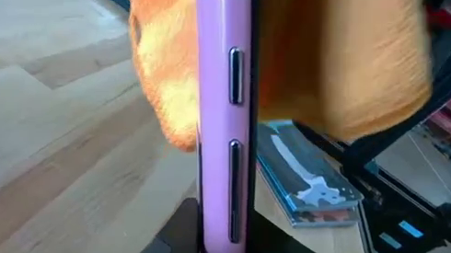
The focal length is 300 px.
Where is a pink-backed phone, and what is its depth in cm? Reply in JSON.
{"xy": [223, 7], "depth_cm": 5.9}
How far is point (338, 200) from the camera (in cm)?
41.5
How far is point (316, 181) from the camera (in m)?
0.43
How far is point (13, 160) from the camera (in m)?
0.22
